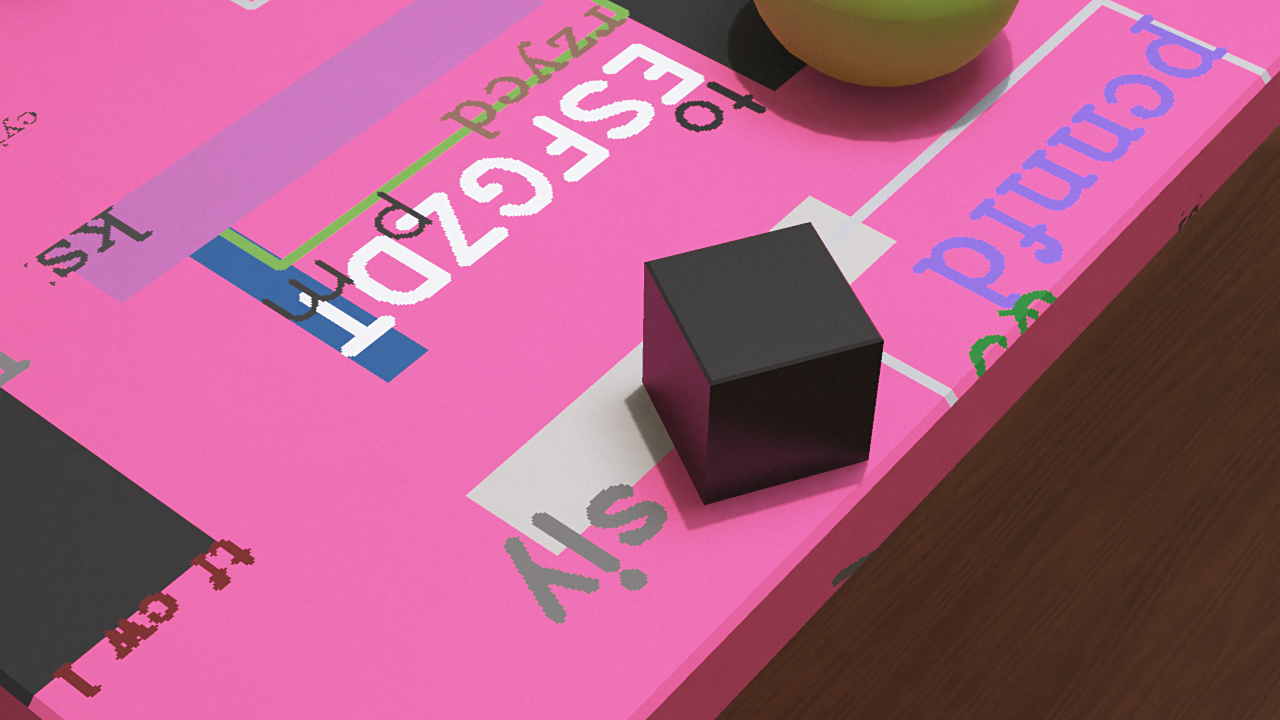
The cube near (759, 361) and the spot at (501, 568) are 2.7 inches apart.
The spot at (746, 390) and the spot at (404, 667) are 3.4 inches apart.
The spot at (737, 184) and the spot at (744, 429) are 4.0 inches apart.
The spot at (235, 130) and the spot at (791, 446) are 6.9 inches apart.
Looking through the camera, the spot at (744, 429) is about 17.6 inches away.
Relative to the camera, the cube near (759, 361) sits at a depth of 17.2 inches.
